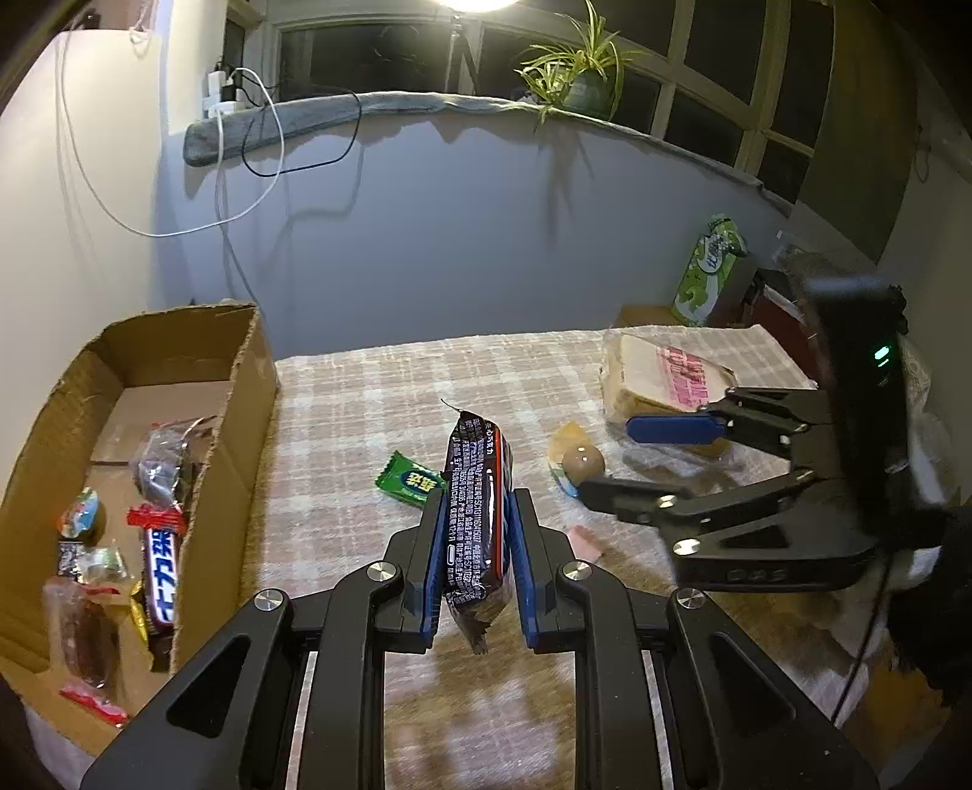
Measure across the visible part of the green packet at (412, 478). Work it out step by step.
Actual size ≈ 2.2 cm
Endpoints: (400, 500), (420, 465)
Size in the image = √((420 - 400)² + (500 - 465)²) = 40 px
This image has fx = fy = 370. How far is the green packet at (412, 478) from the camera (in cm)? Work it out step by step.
Distance = focal length × actual size / size in the image = 370 × 2.2 / 40 = 20.4 cm
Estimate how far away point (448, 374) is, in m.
0.269
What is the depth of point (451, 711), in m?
0.121
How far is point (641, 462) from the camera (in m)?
0.232
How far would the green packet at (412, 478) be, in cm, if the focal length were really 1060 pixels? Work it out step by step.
Distance = focal length × actual size / size in the image = 1060 × 2.2 / 40 = 58.3 cm
